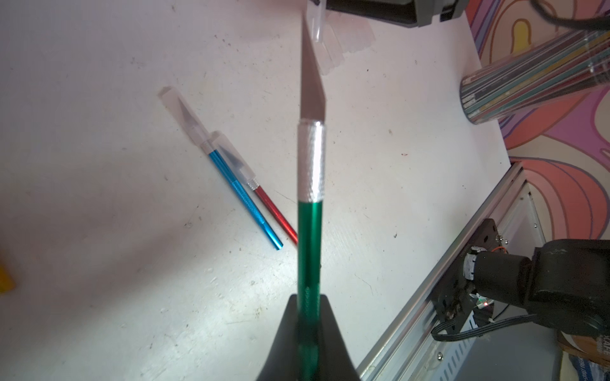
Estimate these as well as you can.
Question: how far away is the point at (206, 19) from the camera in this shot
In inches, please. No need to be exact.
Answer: The depth is 7 inches.

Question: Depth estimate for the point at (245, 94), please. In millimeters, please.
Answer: About 185 millimeters from the camera.

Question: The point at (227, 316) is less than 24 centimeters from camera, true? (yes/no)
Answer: Yes.

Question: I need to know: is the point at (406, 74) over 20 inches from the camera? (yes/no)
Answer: No.

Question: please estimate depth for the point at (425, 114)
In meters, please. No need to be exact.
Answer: Estimated at 0.31 meters.

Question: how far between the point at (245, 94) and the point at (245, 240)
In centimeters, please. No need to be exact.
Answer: Best guess: 12 centimeters.

